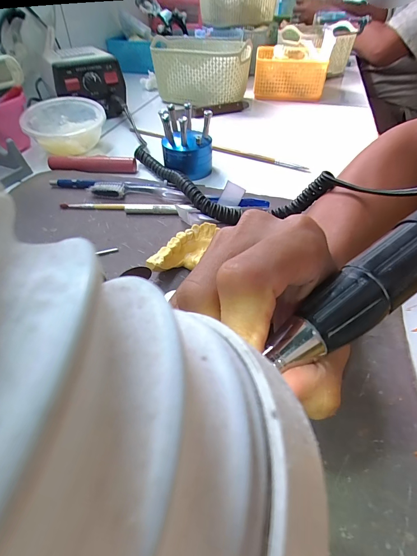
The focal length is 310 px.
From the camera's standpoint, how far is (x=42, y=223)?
11.95 inches

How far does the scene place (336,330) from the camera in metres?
0.117

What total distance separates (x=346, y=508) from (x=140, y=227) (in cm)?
25.3

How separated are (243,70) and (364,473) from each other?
58.6cm

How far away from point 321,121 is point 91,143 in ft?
1.347

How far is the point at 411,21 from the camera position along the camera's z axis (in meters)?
0.836

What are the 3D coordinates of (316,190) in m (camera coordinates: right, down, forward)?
(0.093, -0.075, 0.265)

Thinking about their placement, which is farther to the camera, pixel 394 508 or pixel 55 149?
pixel 55 149

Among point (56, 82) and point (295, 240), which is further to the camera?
point (56, 82)

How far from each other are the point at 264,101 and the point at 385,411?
569 millimetres

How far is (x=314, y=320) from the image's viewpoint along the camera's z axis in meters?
0.118

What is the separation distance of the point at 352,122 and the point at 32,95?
0.575 meters

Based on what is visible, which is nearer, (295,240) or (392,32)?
(295,240)

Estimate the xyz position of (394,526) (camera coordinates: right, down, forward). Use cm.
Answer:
(8.2, 11.0, 13.8)

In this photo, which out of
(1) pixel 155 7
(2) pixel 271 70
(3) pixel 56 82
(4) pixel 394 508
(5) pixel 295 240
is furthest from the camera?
(1) pixel 155 7

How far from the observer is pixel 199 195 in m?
0.299

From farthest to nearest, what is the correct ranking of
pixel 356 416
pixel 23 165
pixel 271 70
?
pixel 271 70
pixel 23 165
pixel 356 416

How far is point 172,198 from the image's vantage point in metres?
0.329

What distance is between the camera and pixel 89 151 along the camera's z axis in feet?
1.404

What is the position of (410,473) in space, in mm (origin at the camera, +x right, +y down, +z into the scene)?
(99, 96, 152)

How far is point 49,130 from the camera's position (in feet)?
1.247

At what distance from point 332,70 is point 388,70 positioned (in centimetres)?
49.2

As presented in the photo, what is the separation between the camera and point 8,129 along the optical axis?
0.428m
